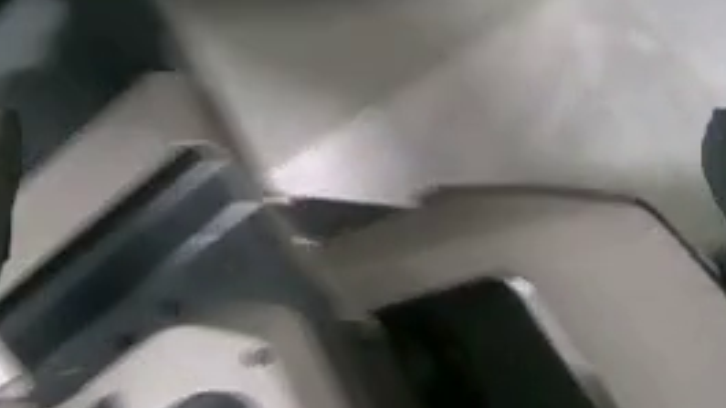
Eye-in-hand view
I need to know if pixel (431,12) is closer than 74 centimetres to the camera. no
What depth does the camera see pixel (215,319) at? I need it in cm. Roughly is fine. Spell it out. thirty-eight centimetres
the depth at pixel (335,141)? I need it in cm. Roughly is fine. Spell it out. one hundred centimetres
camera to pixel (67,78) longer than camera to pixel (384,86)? no
